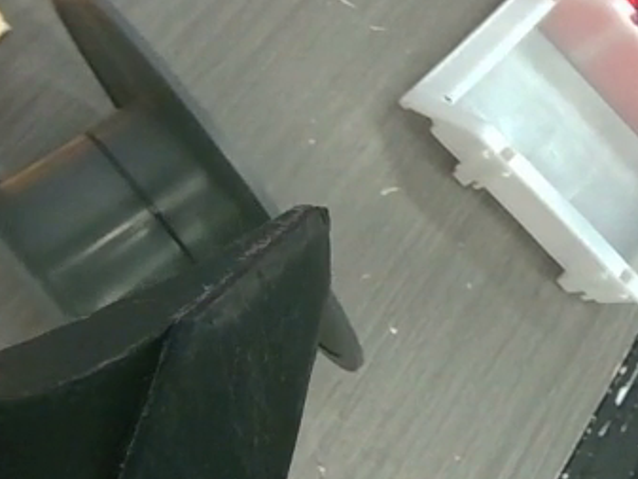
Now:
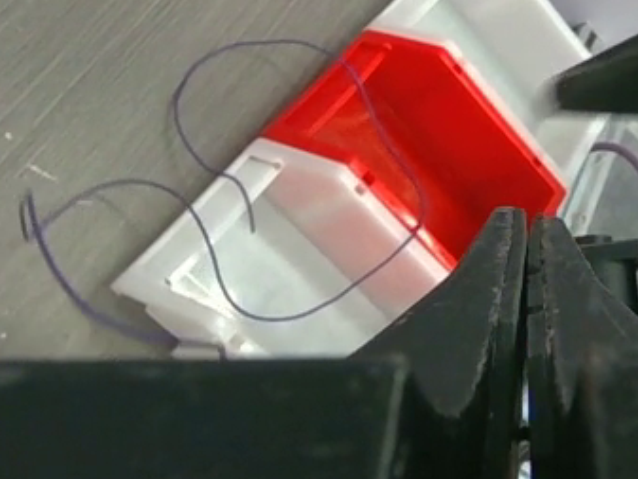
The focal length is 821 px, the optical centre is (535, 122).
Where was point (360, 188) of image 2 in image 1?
[636, 17]
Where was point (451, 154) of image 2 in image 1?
out of view
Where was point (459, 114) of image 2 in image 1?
out of view
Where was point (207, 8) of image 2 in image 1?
out of view
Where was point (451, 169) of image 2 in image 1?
out of view
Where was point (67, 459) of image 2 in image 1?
on the gripper
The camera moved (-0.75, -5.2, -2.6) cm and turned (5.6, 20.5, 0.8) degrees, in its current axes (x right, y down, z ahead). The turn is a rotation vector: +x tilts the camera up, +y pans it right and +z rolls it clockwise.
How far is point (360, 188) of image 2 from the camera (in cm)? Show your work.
In image 1: (636, 17)
Lens distortion: small
Without the rotation = (636, 17) rotated by (-5.6, -20.5, -0.8) degrees = (337, 98)
Parallax in y = 98 − 188 = -90 px
Pixels from centre = 98 − 122 = -24 px
Depth = (focal length × move down − pixels from centre × move ahead) ÷ parallax = (821 × (-5.2) − (-24) × (-2.6)) ÷ (-90) = (-4269.2 − 62.4) ÷ (-90) = -4331.6 ÷ (-90) = 48.1 cm
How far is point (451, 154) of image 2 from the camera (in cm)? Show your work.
In image 1: out of view, so can't triangulate
Depth by eye ≈ 60.9 cm
